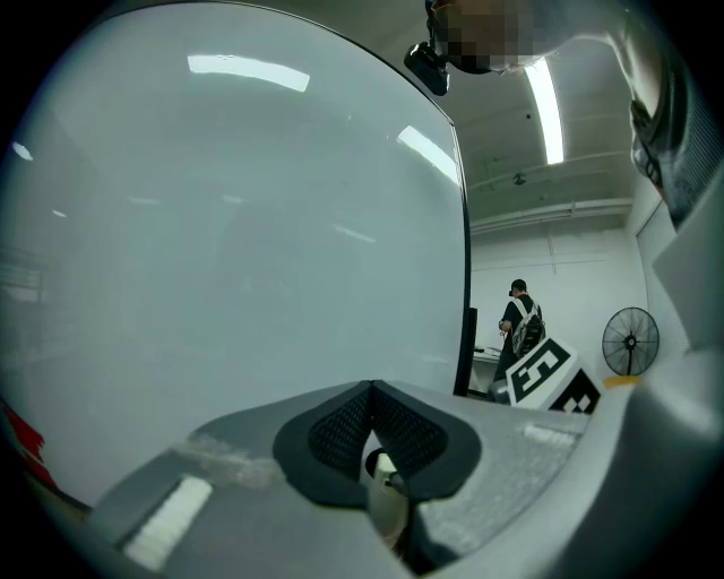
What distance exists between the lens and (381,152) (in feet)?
0.591

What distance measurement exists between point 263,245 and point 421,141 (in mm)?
294

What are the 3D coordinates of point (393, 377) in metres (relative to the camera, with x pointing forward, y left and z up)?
(0.187, -0.034, -0.102)

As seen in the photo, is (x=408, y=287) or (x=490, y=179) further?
(x=490, y=179)

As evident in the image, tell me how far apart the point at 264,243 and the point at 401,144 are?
0.233m

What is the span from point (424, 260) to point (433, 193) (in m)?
0.113

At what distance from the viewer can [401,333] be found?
0.192 m

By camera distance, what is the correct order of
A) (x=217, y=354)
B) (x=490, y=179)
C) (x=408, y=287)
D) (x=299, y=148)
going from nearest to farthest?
1. (x=217, y=354)
2. (x=299, y=148)
3. (x=408, y=287)
4. (x=490, y=179)

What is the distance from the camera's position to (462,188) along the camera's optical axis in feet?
0.903

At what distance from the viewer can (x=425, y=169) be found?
222mm

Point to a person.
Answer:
[523,327]

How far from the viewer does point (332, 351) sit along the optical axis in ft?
0.487

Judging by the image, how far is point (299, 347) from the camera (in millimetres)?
133

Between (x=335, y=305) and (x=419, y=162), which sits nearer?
(x=335, y=305)

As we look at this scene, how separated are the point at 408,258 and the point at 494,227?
10.913ft

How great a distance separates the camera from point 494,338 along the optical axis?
2.145 m

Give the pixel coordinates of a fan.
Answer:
(629, 342)

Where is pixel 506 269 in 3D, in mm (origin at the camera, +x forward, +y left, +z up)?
(2281, -2281, 344)

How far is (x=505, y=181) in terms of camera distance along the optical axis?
6.128ft
